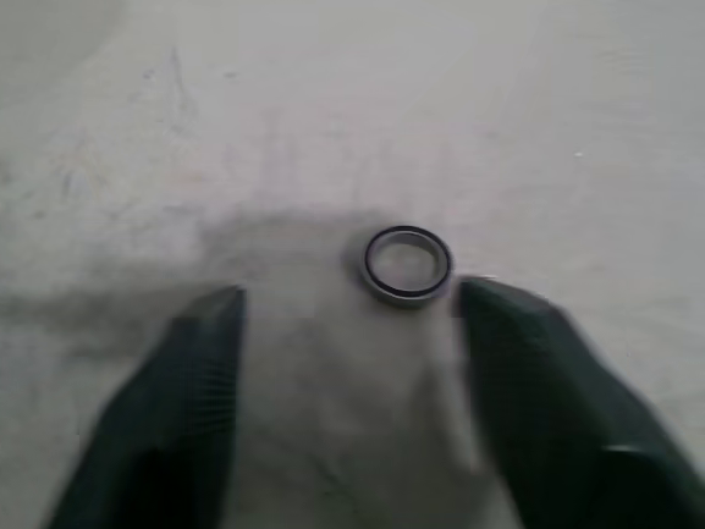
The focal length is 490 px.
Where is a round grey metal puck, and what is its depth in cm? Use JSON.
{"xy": [405, 259], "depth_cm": 11.6}
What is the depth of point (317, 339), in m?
0.105
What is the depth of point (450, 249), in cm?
11.9
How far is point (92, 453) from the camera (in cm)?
6.5
